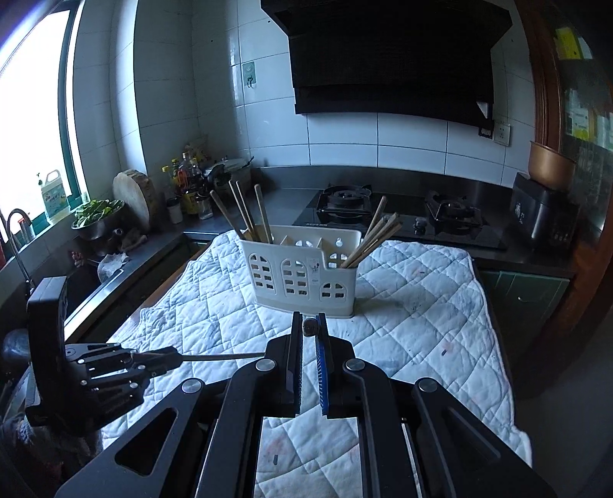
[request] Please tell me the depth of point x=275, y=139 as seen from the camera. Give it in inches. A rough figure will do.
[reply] 43in.
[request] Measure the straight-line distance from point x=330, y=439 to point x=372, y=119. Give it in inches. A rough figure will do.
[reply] 44in.
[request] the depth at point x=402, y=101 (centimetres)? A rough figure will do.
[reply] 79cm.
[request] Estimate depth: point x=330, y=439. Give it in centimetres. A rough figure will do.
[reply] 22cm.
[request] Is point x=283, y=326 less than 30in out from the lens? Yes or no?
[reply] Yes.
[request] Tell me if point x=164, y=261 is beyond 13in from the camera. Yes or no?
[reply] Yes.
